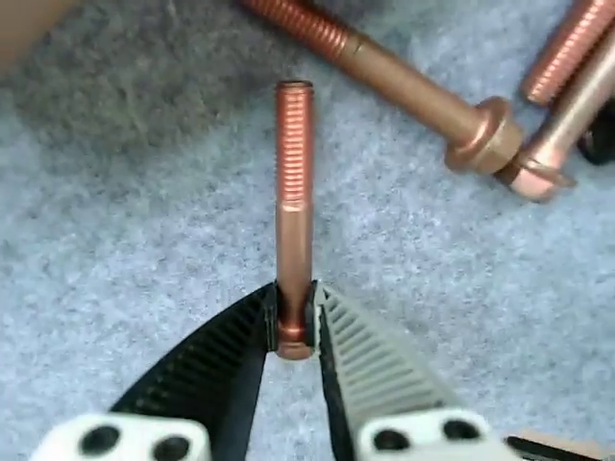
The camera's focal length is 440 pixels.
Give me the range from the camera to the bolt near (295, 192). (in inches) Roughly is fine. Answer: around 4 in
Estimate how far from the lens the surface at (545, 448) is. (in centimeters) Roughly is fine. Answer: around 19 cm
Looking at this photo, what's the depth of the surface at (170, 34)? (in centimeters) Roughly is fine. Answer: around 10 cm
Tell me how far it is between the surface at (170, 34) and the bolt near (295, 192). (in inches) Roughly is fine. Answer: around 2 in
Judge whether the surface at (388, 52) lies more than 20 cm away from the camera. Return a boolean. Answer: false
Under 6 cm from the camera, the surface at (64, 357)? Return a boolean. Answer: false
